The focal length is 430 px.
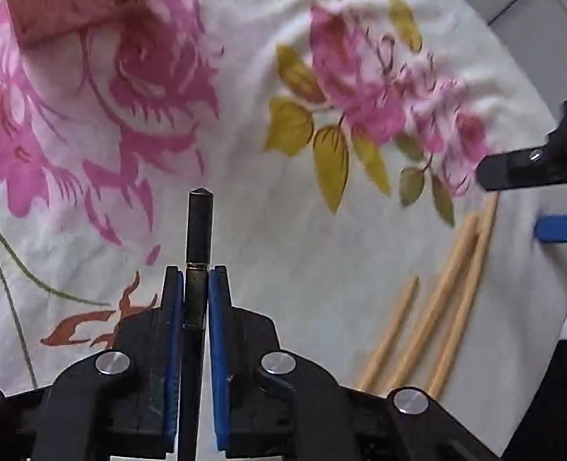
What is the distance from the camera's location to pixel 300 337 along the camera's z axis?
0.186m

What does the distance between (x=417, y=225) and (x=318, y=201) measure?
0.061 metres

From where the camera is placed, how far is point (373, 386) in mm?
192

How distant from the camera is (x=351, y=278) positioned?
20.1cm

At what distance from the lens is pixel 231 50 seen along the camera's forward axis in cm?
20.4

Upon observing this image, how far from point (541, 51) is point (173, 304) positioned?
778mm

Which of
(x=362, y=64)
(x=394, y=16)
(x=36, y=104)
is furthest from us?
(x=394, y=16)

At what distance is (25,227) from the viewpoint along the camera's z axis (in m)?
0.151

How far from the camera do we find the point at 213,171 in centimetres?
18.7

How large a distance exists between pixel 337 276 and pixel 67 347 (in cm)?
12.2

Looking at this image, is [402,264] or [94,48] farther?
[402,264]

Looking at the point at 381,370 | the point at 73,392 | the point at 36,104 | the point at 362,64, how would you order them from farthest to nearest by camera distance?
the point at 362,64
the point at 381,370
the point at 36,104
the point at 73,392

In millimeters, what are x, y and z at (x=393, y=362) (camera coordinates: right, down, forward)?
(55, 65, 198)

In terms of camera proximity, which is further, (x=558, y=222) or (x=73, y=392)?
(x=558, y=222)

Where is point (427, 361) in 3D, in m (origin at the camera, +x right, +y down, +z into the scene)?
(0.077, 0.069, 0.208)

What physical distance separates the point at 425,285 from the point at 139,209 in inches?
5.81

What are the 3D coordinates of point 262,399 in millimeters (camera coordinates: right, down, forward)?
(-3, 33, 79)

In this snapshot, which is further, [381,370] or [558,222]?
[558,222]

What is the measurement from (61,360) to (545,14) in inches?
31.09

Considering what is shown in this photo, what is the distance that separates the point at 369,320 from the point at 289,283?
0.046 metres

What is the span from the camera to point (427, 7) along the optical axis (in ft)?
0.893

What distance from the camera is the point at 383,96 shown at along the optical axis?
23.5cm

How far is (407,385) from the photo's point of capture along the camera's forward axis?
20.1 centimetres
